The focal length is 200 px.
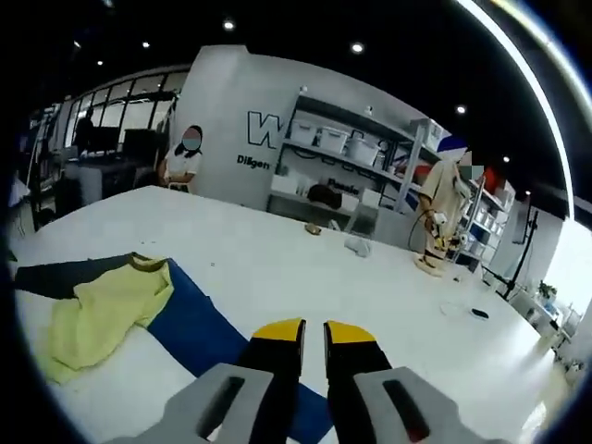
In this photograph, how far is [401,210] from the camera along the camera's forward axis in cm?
210.9

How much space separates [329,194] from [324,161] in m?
0.72

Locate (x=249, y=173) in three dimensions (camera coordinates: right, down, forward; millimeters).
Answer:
(-774, -788, 2465)

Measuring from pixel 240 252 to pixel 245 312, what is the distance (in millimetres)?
243

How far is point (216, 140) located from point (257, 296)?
100.82 inches

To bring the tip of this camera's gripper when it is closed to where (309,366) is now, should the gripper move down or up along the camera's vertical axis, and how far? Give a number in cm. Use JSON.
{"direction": "down", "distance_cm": 16.7}

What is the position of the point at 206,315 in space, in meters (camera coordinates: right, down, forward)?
(-0.180, 0.150, 0.295)

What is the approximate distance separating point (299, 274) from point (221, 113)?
8.478 ft

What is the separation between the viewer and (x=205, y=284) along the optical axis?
377mm

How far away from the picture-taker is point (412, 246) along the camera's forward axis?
3.930 feet

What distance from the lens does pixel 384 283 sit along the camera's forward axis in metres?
0.63

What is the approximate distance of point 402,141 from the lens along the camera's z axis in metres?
2.18

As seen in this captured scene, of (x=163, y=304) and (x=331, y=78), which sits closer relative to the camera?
(x=163, y=304)

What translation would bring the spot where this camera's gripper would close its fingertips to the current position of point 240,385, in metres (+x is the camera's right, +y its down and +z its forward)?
(-0.031, -0.009, -0.085)

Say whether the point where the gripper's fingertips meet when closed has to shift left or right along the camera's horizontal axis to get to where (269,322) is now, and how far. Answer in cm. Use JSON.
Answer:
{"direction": "left", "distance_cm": 8.3}

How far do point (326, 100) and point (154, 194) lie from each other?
5.965 feet

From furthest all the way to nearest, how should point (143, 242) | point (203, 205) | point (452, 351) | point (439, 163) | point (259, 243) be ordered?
point (439, 163) → point (203, 205) → point (259, 243) → point (143, 242) → point (452, 351)

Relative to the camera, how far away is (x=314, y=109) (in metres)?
2.10

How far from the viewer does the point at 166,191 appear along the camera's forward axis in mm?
877

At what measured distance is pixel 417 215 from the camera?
1.21 meters

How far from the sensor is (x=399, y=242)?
3.875 feet

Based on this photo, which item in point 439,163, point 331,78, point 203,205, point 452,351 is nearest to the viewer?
point 452,351

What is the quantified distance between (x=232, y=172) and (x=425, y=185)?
2286 millimetres

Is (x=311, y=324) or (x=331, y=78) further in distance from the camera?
(x=331, y=78)

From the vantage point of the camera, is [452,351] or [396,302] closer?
[452,351]

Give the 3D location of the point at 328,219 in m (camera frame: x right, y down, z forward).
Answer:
(0.293, -0.167, 2.620)

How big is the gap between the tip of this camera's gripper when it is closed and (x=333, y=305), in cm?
34.8
